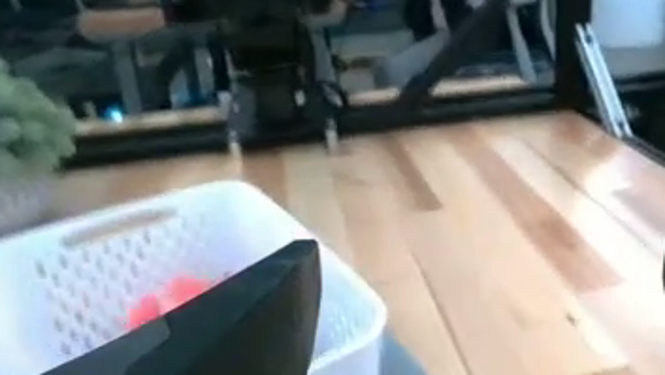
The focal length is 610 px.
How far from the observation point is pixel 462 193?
0.55 m

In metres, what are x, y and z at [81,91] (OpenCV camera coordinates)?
(-0.977, -0.386, 2.588)

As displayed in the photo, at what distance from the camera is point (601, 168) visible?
569 millimetres

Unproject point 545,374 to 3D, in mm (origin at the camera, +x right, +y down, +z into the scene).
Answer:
(118, 104, 330)

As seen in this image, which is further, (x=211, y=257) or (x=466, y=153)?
(x=466, y=153)

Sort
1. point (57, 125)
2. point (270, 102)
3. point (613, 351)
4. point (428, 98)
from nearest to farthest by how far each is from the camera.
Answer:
point (613, 351) → point (57, 125) → point (270, 102) → point (428, 98)

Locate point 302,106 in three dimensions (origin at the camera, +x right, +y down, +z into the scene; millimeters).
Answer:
(-32, -94, 716)

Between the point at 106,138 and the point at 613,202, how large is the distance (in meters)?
0.57

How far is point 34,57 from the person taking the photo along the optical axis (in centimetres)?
433.3

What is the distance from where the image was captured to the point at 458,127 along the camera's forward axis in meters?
0.72

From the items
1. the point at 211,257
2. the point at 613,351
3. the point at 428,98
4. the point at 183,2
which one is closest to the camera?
the point at 613,351

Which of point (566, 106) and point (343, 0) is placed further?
point (566, 106)

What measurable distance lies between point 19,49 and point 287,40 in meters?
4.22

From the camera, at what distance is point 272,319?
87 millimetres

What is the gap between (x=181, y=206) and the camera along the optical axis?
38.3 centimetres

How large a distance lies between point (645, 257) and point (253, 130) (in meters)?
0.43

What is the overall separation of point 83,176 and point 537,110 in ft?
1.73

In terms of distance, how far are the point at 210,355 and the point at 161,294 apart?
332mm

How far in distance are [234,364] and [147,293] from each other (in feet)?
1.07

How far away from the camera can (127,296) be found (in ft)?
1.26

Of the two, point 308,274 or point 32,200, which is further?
point 32,200

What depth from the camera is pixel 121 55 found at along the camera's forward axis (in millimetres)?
1980

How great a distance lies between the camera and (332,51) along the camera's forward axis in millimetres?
694
